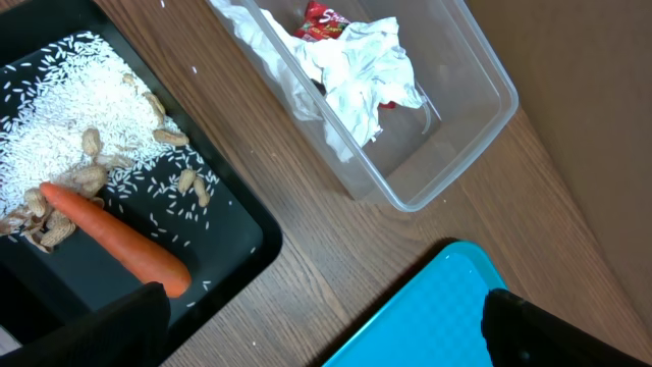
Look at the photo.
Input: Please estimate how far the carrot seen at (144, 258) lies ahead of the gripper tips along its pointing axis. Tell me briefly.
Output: 139 mm in the pointing direction.
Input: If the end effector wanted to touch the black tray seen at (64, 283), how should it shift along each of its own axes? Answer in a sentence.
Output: Shift 212 mm to the left, 116 mm down and 131 mm forward.
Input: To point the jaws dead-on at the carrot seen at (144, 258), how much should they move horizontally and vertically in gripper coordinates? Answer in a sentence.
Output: Aligning the claw with the carrot seen at (144, 258) in the gripper frame takes 146 mm to the left and 96 mm down.
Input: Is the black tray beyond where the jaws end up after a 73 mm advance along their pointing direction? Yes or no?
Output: Yes.
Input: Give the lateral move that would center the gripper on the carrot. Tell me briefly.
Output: 146 mm to the left or so.
